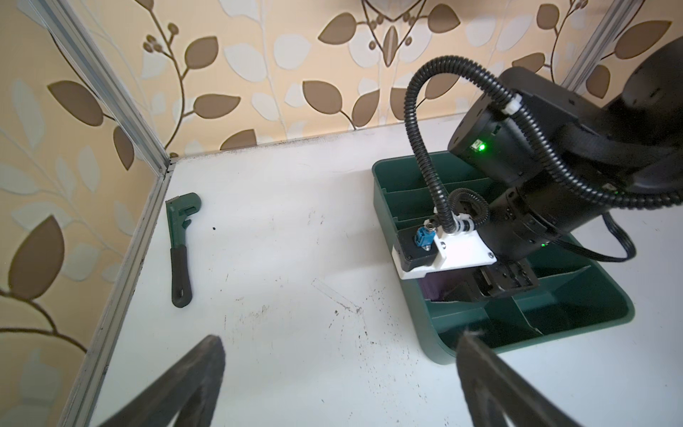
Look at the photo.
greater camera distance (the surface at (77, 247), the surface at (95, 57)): The surface at (95, 57)
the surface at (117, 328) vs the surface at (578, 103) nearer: The surface at (578, 103)
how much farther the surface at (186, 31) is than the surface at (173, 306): 9.3 cm
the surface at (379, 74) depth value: 59.0 cm
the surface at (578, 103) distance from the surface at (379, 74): 49.1 cm
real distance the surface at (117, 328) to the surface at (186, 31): 50.0 cm
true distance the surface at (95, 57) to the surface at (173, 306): 46.2 cm
